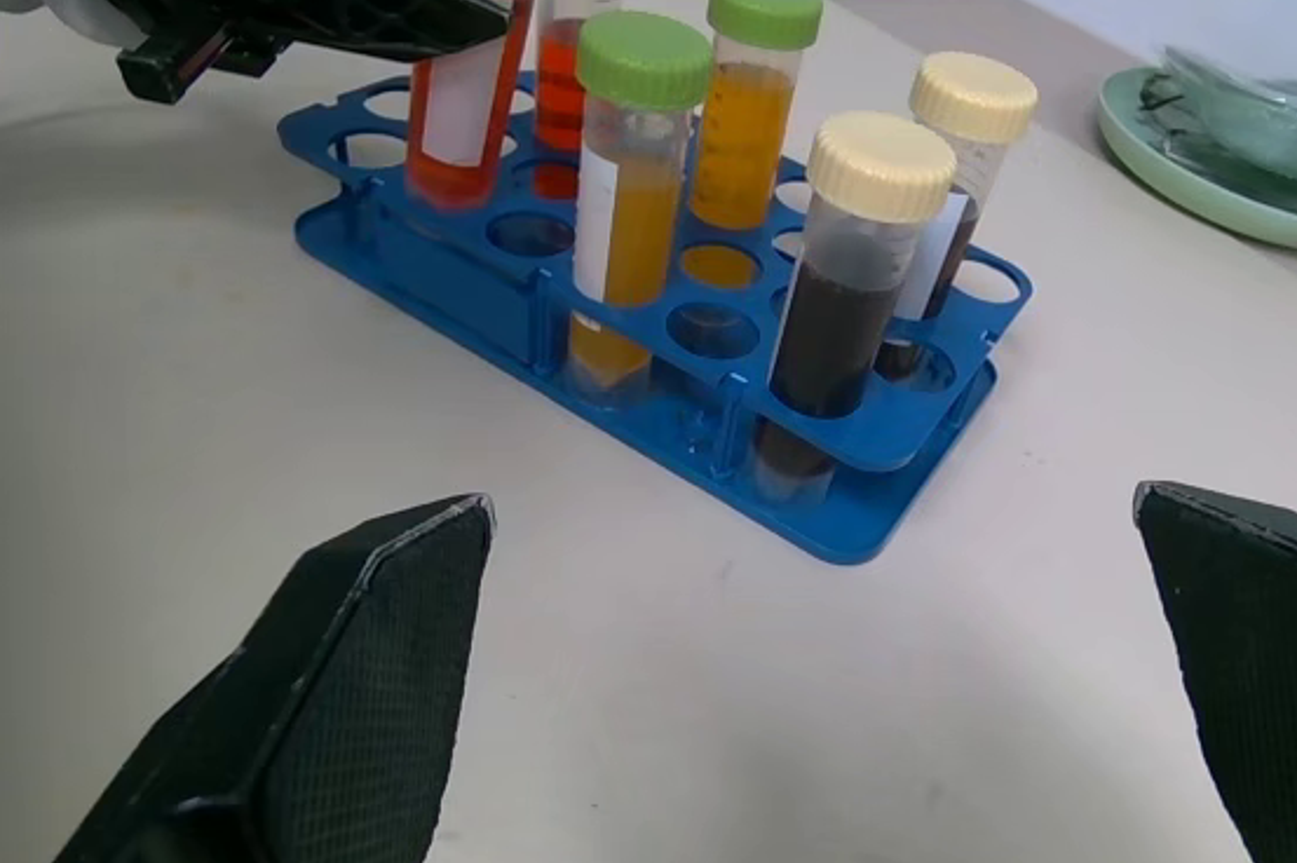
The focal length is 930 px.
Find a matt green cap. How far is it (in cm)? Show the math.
Position in the image: (643, 62)
Endpoints: (578, 51), (710, 70)
Apparent size = √((710 - 578)² + (70 - 51)²) = 133 px
Physical size ≈ 3.4 cm
Distance from the camera = focal length · physical size / apparent size = 930 · 3.4 / 133 = 23.8 cm
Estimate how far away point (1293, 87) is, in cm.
57.0
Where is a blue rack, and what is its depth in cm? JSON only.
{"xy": [484, 273], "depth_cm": 29.7}
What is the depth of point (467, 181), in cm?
30.6
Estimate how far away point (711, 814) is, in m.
0.215
